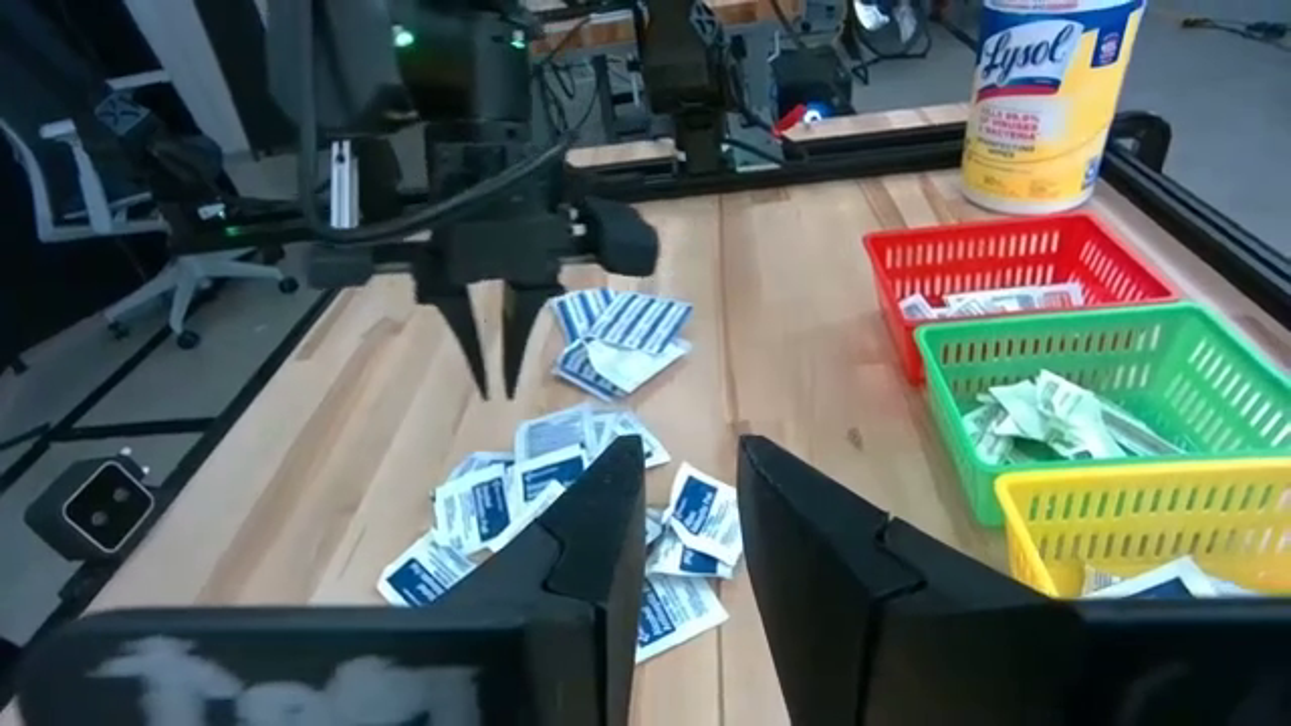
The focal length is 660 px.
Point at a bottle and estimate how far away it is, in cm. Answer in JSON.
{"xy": [1055, 41], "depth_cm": 47.6}
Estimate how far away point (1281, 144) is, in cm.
236.1
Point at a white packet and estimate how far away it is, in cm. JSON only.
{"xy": [682, 612], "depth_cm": 31.5}
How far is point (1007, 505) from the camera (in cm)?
27.0
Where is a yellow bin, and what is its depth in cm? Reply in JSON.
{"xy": [1118, 517], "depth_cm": 28.3}
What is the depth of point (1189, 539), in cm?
28.8
